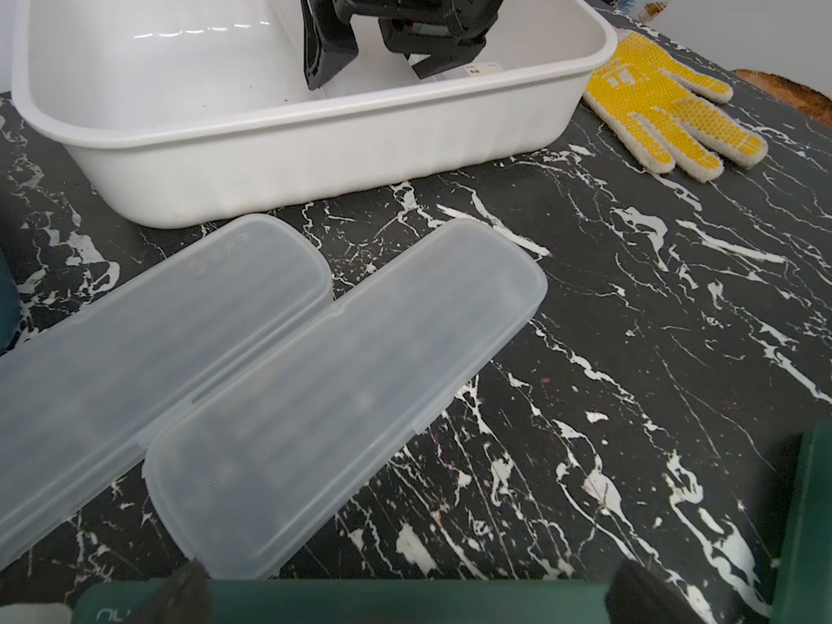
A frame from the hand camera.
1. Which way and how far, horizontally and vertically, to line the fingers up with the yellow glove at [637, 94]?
right by 19.5 cm and up by 10.1 cm
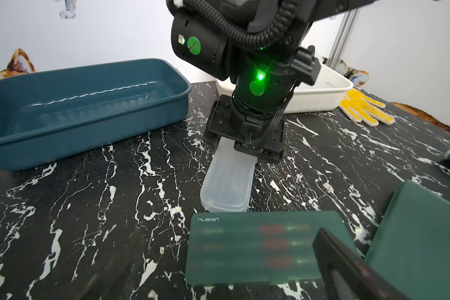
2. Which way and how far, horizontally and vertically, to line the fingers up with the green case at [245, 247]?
right by 1.7 cm and down by 11.3 cm
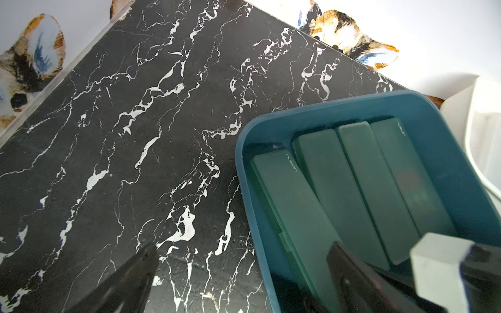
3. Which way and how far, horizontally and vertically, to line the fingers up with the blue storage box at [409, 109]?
right by 26.4 cm and up by 2.0 cm
